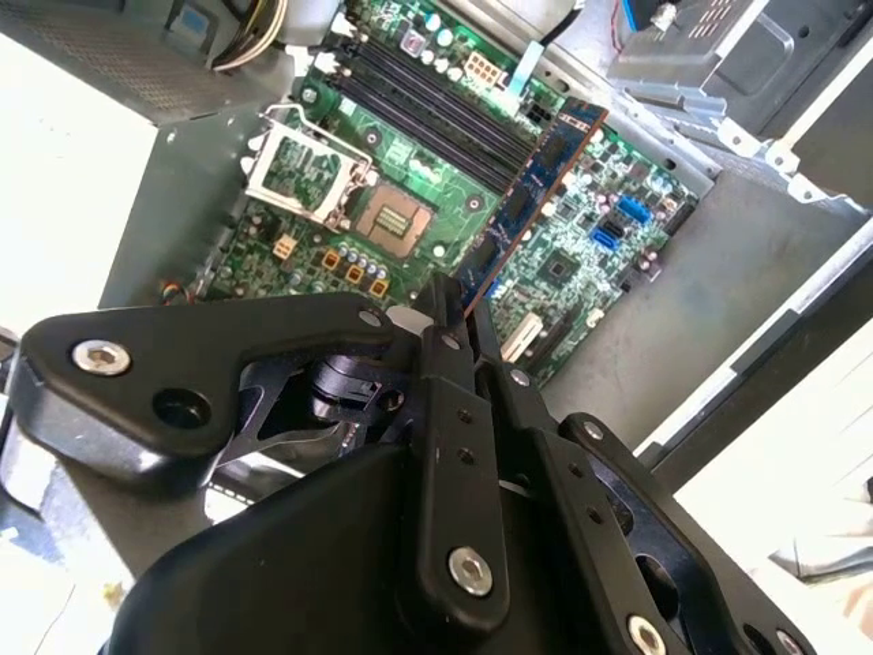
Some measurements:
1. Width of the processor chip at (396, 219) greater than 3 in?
no
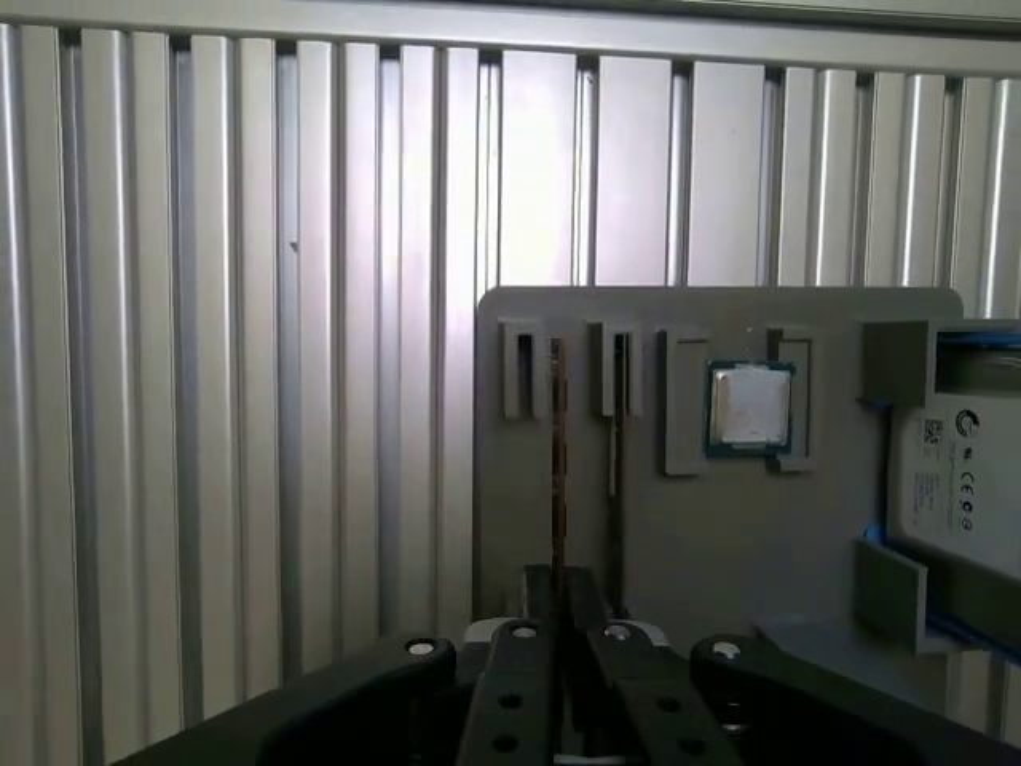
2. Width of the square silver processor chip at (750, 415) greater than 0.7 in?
yes
